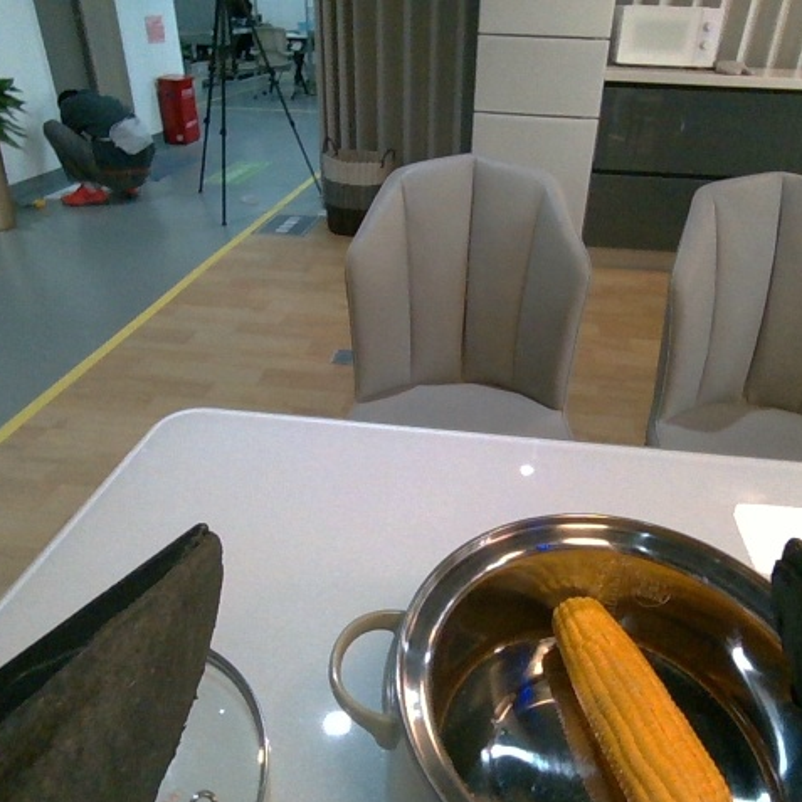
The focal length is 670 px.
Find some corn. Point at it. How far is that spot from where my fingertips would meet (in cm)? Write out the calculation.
Where the fingertips would meet: at (490, 554), depth ≈ 10.2 cm
Corn: at (659, 764), depth ≈ 34.2 cm
Ahead = object depth - fingertip depth = 34.2 - 10.2 = 24.0 cm
Right of the fingertips ≈ 10.8 cm
Down from the fingertips ≈ 15.9 cm
Distance = sqrt(ahead^2 + right^2 + down^2) = sqrt(24.0^2 + 10.8^2 + 15.9^2) = 30.7 cm
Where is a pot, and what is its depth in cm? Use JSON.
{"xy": [469, 723], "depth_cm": 40.6}
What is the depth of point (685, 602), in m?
0.427
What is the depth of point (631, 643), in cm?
41.5
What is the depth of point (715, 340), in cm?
134.8
